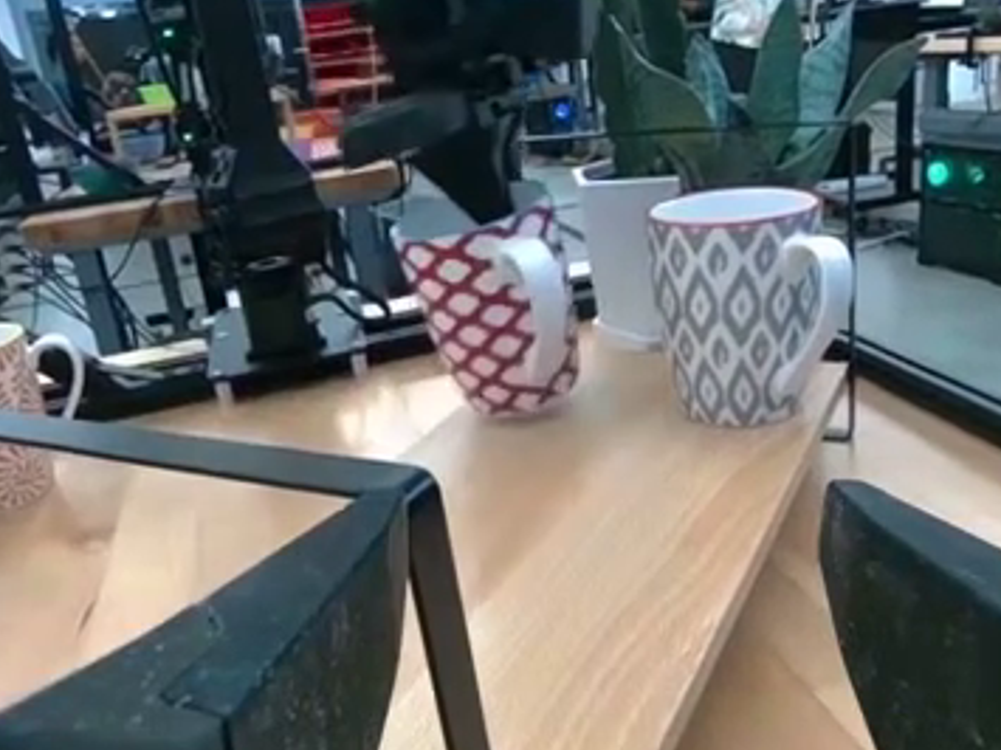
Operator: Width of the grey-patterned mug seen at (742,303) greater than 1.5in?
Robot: yes
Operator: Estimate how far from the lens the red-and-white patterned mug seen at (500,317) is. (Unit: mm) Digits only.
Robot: 474
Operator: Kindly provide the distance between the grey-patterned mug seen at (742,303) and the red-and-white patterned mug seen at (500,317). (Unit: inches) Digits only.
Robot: 4.9
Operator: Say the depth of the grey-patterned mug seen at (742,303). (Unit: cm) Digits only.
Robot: 42.0
